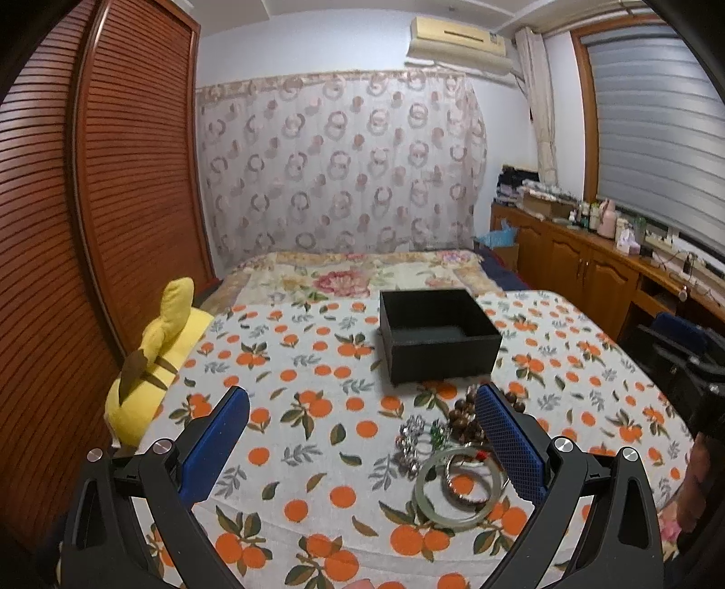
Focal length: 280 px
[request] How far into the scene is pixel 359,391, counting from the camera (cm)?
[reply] I'd estimate 30.2 cm.
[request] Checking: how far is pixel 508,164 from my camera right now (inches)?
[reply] I'd estimate 77.3 in.
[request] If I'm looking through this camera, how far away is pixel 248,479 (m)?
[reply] About 0.199 m.
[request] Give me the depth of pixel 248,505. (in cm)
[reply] Somewhere near 17.5 cm.
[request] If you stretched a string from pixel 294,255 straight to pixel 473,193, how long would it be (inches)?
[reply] It's about 62.1 in.
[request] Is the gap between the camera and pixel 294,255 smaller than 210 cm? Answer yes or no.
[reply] Yes.
